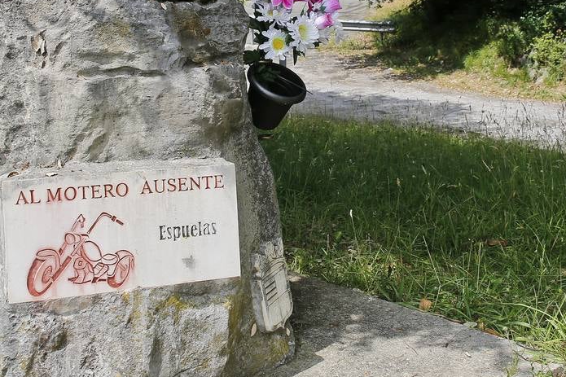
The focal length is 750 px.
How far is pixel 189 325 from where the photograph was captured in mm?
2781

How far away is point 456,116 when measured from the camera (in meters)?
10.5

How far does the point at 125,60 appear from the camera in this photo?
268 cm

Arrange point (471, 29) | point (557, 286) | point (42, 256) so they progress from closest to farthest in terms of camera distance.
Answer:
point (42, 256) < point (557, 286) < point (471, 29)

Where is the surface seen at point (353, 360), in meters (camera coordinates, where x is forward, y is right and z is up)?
(3.16, 0.29, -0.70)

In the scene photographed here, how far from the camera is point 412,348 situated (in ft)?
10.6

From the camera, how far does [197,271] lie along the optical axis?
109 inches

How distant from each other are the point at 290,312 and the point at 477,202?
2.07m

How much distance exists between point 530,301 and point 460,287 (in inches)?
13.9

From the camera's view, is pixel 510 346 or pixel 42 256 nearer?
pixel 42 256

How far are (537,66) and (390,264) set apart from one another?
10447 millimetres

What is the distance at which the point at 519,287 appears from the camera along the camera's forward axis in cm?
377

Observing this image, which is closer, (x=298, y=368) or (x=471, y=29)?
(x=298, y=368)

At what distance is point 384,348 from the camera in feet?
10.6

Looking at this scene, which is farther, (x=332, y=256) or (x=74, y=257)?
(x=332, y=256)

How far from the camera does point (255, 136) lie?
3127 mm

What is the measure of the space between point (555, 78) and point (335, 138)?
7.32 metres

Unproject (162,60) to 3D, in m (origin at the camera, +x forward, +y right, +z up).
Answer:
(2.74, -0.44, 0.47)

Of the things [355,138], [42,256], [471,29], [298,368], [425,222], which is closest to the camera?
[42,256]

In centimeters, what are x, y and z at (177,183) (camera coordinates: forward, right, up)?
(273, -38, 2)

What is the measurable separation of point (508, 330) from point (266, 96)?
1512 mm

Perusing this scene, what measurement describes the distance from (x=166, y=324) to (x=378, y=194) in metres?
2.74

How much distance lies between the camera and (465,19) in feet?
53.2
